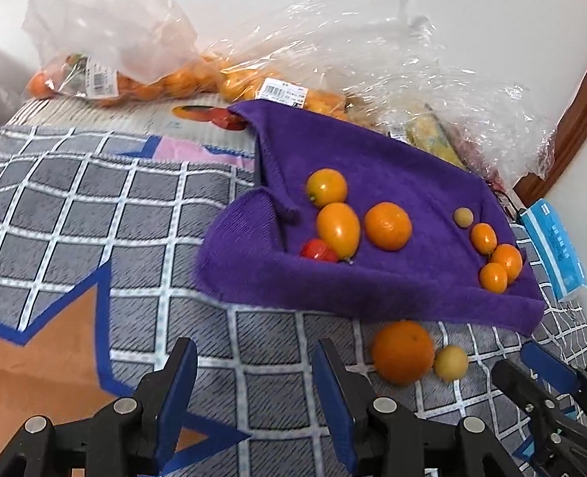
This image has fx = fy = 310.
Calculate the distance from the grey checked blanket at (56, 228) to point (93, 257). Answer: 4.1 centimeters
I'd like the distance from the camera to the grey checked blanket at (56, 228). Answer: 16.7 centimeters
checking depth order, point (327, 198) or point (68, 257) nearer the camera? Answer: Point (68, 257)
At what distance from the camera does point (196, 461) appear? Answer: 11.3 centimeters
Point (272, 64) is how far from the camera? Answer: 34.4 centimeters
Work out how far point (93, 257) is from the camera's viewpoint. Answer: 16.6 centimeters
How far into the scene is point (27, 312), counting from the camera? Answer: 12.5 centimeters
